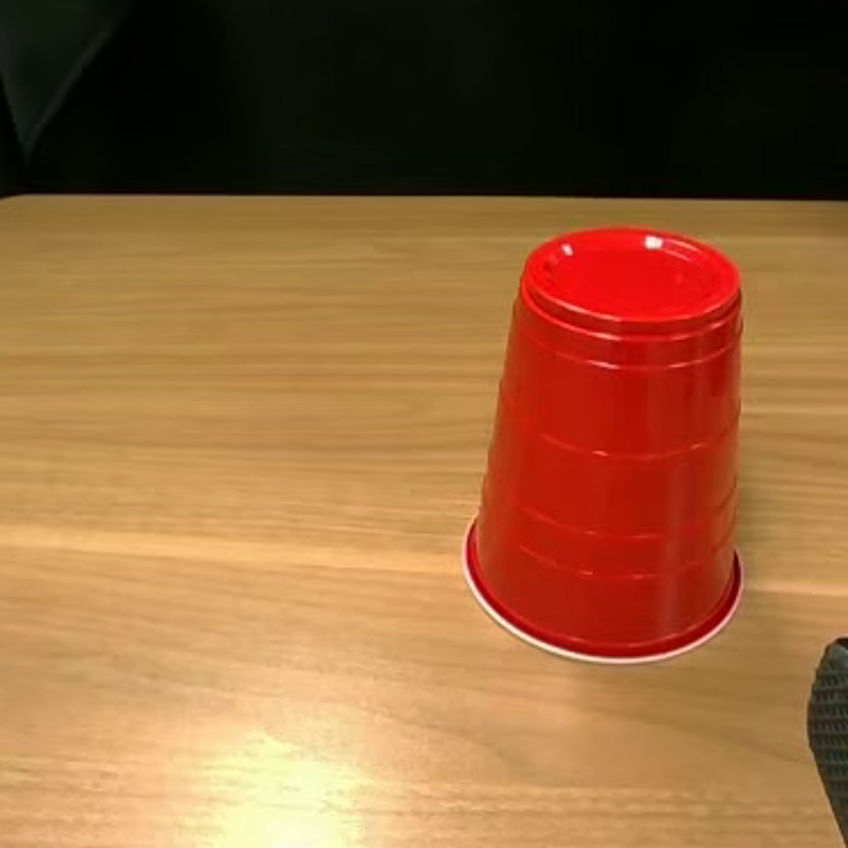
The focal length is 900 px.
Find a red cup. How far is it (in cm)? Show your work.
Pixel: (598, 545)
Opposite edges: (602, 231), (602, 659)
Size in the image = 659 − 231 = 428 px
Real size ≈ 13.3 cm
Depth = focal length × real size ÷ size in the image = 900 × 13.3 ÷ 428 = 28.0 cm
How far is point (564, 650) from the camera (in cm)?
28.4
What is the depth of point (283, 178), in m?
0.678
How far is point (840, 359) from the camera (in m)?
0.418
